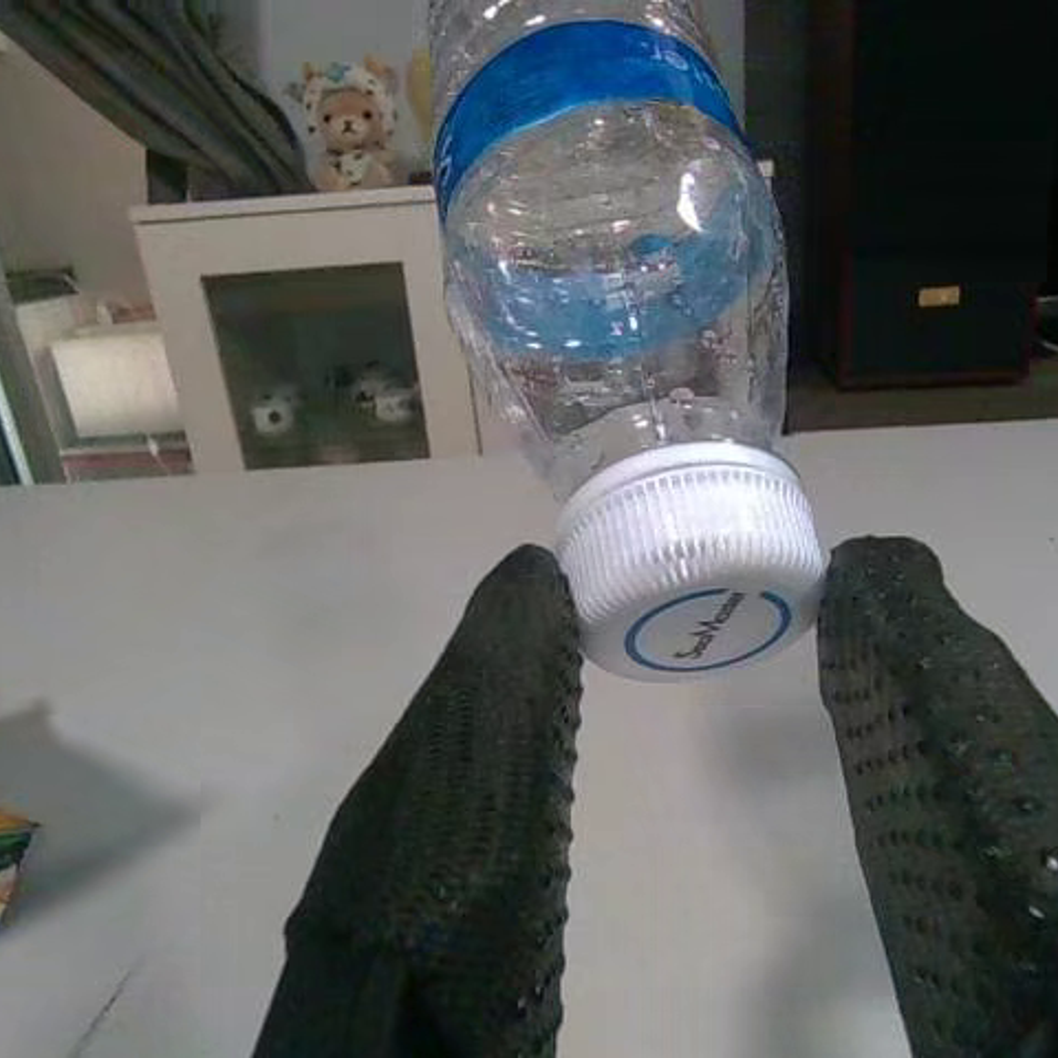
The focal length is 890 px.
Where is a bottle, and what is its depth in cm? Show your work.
Position in the image: (616, 254)
Edge pixels: (468, 352), (785, 309)
Size in pixels = √((785 - 468)² + (352 - 309)²) = 320 px
Physical size ≈ 4.6 cm
Distance from the camera = focal length × physical size / size in pixels = 890 × 4.6 / 320 = 12.8 cm
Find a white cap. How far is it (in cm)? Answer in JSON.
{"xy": [691, 552], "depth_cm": 9.2}
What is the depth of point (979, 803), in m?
0.062
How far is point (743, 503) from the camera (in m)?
0.096
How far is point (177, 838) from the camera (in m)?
0.252
